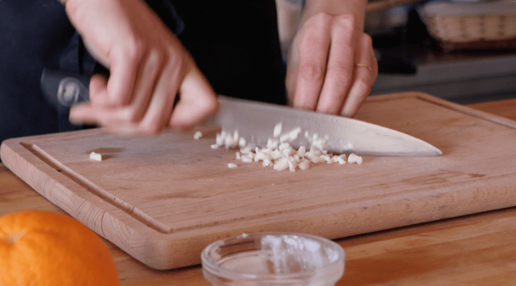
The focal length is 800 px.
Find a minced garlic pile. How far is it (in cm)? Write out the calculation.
Pixel: (282, 151)
Opposite edges: (211, 146), (362, 159)
Size in the image = √((362 - 211)² + (159 - 146)²) = 152 px
Physical size ≈ 11.4 cm
Distance = focal length · physical size / size in the image = 800 · 11.4 / 152 = 60.0 cm
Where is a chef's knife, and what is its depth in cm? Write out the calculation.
Pixel: (273, 122)
Opposite edges: (44, 85), (440, 153)
Size in the image = √((440 - 44)² + (153 - 85)²) = 402 px
Physical size ≈ 31.1 cm
Distance = focal length · physical size / size in the image = 800 · 31.1 / 402 = 61.9 cm
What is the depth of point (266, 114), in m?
0.62
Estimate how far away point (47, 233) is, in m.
0.39
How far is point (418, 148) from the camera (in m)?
0.60
